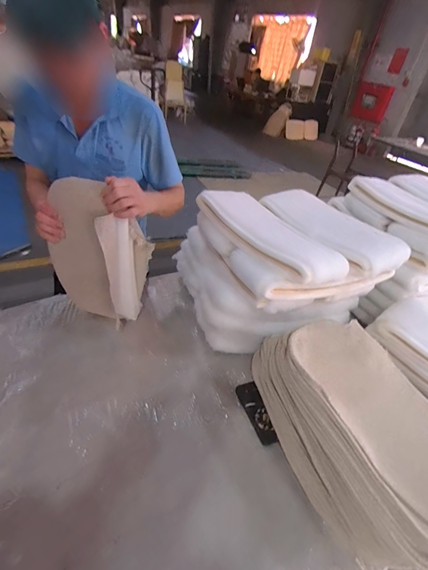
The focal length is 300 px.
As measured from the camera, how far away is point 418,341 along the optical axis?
0.769 m

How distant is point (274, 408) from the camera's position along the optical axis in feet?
2.371

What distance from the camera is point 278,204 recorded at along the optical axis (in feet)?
3.251

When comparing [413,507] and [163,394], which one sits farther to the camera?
[163,394]

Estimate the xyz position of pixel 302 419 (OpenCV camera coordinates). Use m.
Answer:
(0.188, 0.286, 0.636)

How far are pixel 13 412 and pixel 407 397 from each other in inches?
36.08

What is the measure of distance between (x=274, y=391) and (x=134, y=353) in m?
0.418

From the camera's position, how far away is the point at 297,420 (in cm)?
65.0

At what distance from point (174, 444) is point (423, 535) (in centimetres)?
48.0

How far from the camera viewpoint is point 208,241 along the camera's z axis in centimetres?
94.5

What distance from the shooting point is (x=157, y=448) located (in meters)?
0.687

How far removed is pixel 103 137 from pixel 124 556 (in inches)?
37.34

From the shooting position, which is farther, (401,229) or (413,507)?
(401,229)

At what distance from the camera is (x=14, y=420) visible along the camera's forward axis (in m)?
0.689

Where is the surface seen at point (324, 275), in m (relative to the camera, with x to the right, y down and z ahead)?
(0.256, -0.021, 0.693)

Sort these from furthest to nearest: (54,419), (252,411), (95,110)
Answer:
(95,110)
(252,411)
(54,419)

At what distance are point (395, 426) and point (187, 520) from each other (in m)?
0.465

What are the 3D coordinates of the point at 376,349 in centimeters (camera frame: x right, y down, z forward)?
(40.6, 16.3, 74.9)

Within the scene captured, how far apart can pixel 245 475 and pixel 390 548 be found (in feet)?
0.910

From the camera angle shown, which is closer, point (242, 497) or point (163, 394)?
point (242, 497)

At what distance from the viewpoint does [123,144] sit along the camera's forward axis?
848 mm

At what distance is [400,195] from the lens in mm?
1006

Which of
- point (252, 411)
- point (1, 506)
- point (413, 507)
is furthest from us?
point (252, 411)
